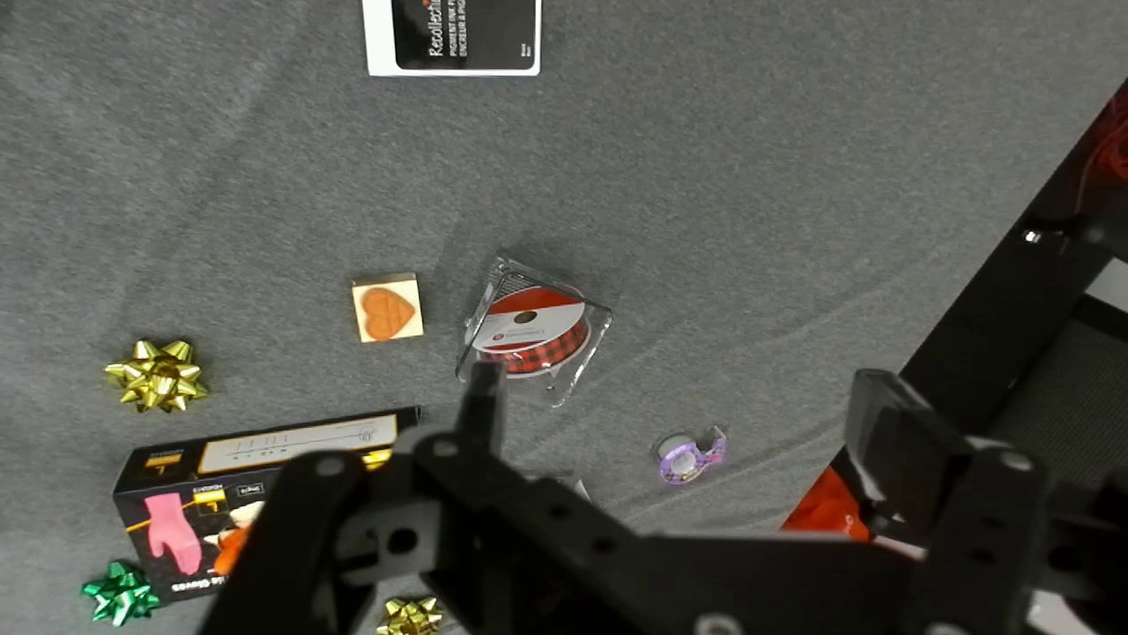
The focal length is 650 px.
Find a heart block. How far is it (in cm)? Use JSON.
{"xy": [387, 314], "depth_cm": 53.0}
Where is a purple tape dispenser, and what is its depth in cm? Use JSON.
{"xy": [681, 459], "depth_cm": 71.0}
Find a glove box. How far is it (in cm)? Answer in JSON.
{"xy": [220, 481], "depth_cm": 53.9}
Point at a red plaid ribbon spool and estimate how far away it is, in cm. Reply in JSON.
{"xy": [534, 325], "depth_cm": 50.6}
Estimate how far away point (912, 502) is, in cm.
13.5
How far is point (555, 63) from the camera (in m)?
0.494
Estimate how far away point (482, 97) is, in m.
0.492
